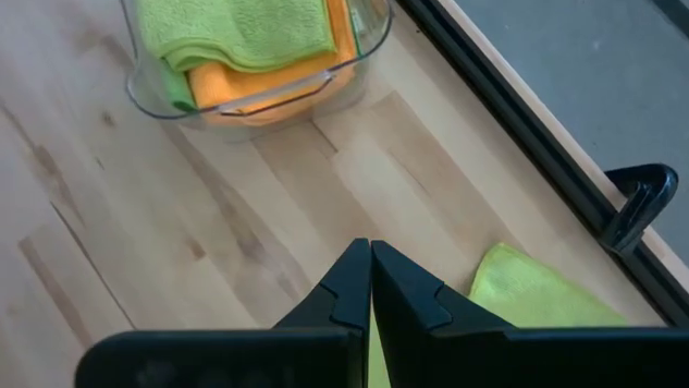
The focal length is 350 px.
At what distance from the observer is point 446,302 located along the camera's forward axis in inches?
2.65

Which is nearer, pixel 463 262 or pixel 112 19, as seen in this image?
pixel 463 262

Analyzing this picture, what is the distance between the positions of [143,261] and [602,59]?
1.462m

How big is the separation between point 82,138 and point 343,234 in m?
0.253

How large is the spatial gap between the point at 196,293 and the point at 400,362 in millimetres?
269

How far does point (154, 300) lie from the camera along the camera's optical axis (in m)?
0.302

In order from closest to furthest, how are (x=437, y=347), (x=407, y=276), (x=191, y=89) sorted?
(x=437, y=347)
(x=407, y=276)
(x=191, y=89)

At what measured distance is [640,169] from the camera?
0.941ft

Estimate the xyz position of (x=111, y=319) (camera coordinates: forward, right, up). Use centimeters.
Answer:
(30.1, -20.1, -10.8)

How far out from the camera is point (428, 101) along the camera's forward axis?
1.022ft

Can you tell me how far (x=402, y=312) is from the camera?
0.242 ft

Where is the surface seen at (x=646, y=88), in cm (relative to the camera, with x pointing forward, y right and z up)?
(116.6, 100.6, 35.0)

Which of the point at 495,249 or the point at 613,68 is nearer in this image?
the point at 495,249

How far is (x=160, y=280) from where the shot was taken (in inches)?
11.94

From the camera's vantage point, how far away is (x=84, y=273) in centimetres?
30.5

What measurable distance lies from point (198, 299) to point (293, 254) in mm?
90

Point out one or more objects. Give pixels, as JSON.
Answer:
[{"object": "clear bin", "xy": [367, 44]}]

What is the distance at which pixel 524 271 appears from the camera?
0.952ft
